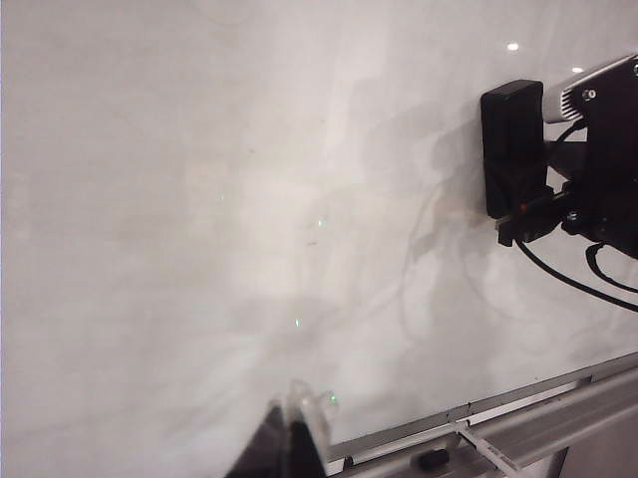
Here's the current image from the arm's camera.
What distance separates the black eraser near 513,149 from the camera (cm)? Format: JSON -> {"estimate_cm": 37.5}
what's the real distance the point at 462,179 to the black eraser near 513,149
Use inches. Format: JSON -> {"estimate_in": 2.0}
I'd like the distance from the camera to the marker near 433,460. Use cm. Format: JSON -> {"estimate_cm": 49.6}
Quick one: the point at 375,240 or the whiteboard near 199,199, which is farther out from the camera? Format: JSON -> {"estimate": "point at 375,240"}
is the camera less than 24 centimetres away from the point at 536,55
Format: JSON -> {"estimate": false}
